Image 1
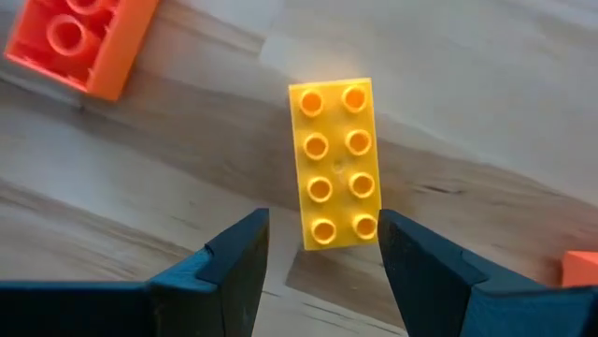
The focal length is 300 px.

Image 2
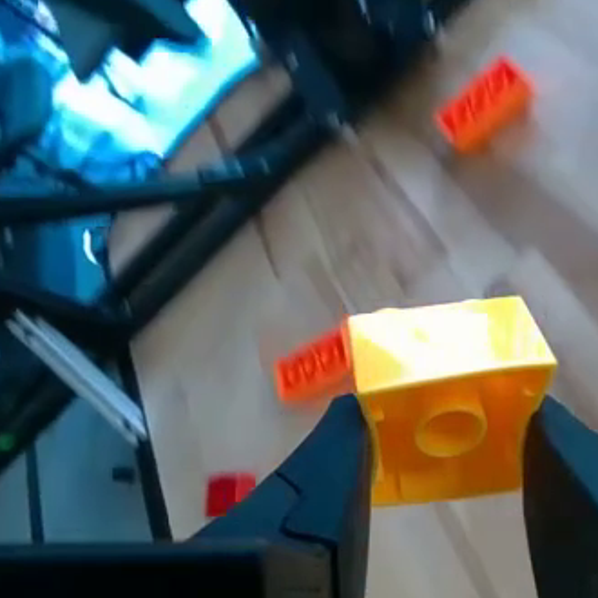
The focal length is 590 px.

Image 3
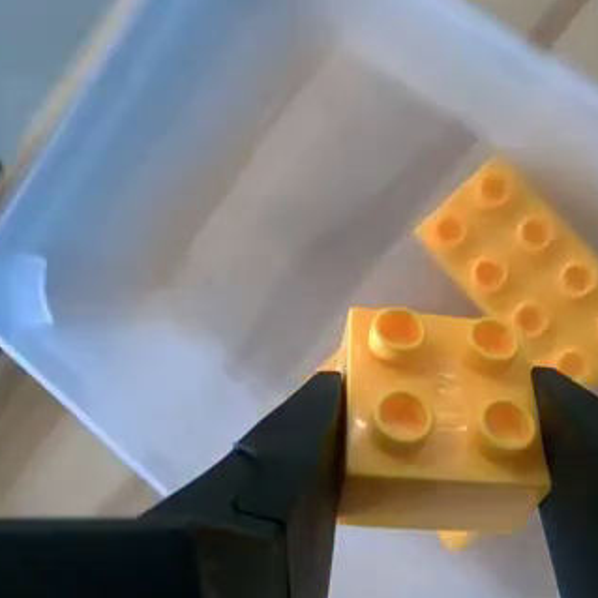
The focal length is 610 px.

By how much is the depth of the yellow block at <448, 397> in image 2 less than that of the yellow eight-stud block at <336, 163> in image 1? 0.8 inches
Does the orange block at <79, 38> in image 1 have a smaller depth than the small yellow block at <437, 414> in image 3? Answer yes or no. no
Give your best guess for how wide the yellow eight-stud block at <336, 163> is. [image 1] about 1.3 inches
